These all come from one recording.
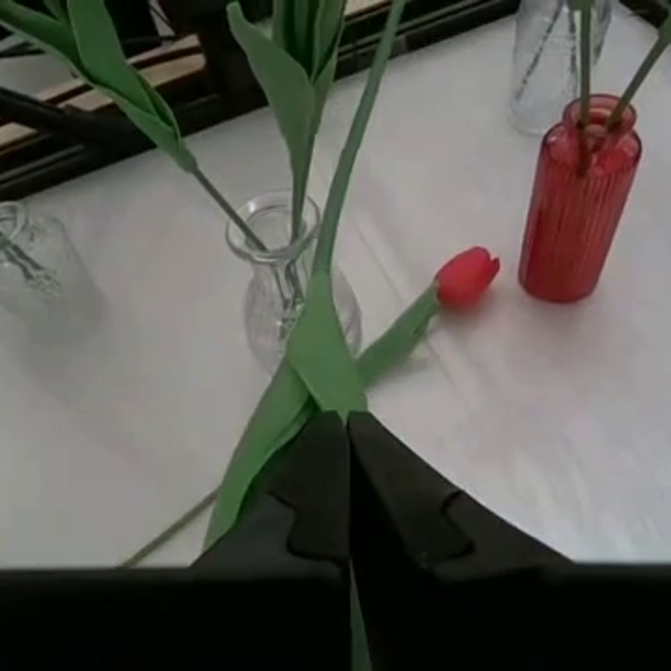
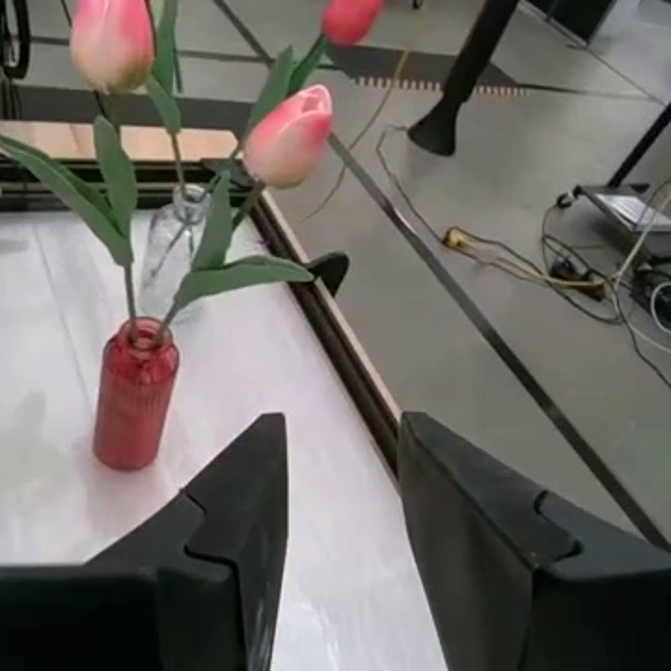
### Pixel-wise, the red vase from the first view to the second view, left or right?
Left

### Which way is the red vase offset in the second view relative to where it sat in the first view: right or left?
Left

